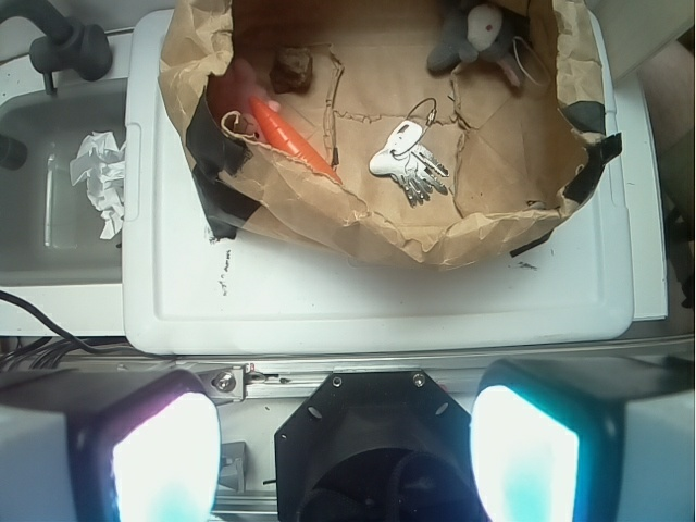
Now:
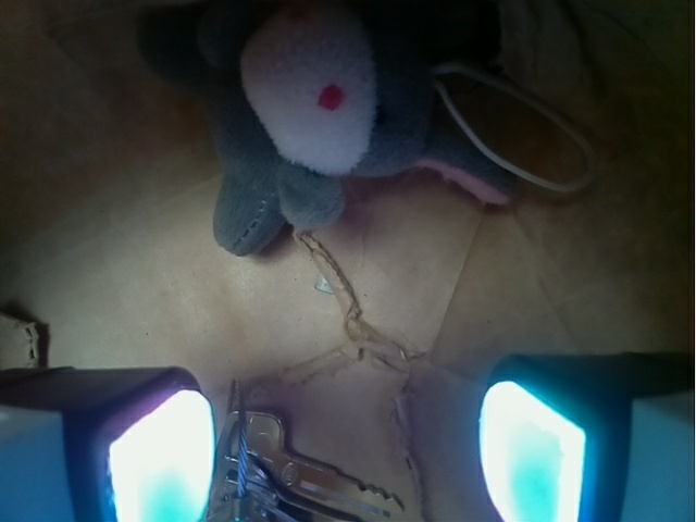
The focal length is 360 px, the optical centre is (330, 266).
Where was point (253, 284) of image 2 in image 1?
[427, 85]
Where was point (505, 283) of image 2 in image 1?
[510, 119]
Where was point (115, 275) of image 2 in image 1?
[378, 62]
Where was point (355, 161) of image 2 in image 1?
[485, 48]
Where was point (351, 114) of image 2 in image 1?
[491, 34]
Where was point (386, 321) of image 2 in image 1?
[467, 115]
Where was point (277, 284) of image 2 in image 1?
[435, 89]
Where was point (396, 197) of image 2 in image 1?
[486, 78]
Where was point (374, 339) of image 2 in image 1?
[461, 118]
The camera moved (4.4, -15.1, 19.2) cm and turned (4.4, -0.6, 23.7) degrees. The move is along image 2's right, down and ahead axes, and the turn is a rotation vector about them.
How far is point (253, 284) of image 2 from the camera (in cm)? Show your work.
In image 1: (427, 85)
Lens distortion: small
Corrected for the turn = (427, 85) rotated by (-4.4, 0.6, -23.7) degrees = (355, 94)
Disparity in y = 94 - 284 = -190 px
Pixels from centre = 94 - 266 = -172 px
Depth = (focal length · move down - pixels from centre · move ahead) / disparity = (360 · (-15.1) - (-172) · 19.2) / (-190) = (-5436 - (-3302.4)) / (-190) = -2133.6 / (-190) = 11.2 cm
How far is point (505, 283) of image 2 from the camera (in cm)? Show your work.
In image 1: (510, 119)
Lens distortion: small
Corrected for the turn = (510, 119) rotated by (-4.4, 0.6, -23.7) degrees = (442, 91)
Disparity in y = 91 - 283 = -192 px
Pixels from centre = 91 - 266 = -175 px
Depth = (focal length · move down - pixels from centre · move ahead) / disparity = (360 · (-15.1) - (-175) · 19.2) / (-192) = (-5436 - (-3360)) / (-192) = -2076 / (-192) = 10.8 cm
